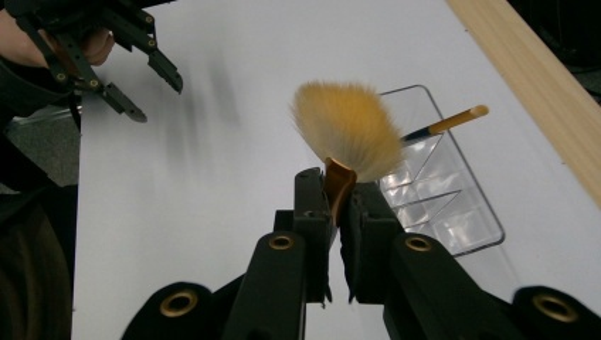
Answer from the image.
Question: Guess how far the tan-bristled makeup brush seen at <350, 131> is from the lens. Roughly is fine.
Answer: 10 cm

Question: Quick sanity check: the surface at <244, 54> more than 90 cm out from the camera? Yes or no?
Answer: no

Question: Say the depth of the surface at <387, 248>. Roughly is fine.
Answer: 8 cm

